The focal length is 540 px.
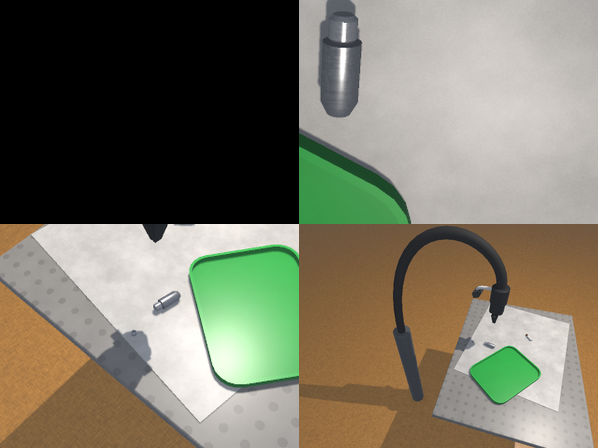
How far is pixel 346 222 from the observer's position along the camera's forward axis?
0.315m

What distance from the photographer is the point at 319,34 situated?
26.7 centimetres

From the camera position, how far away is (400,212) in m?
0.302

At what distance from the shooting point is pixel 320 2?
260mm

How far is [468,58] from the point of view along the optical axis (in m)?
0.281
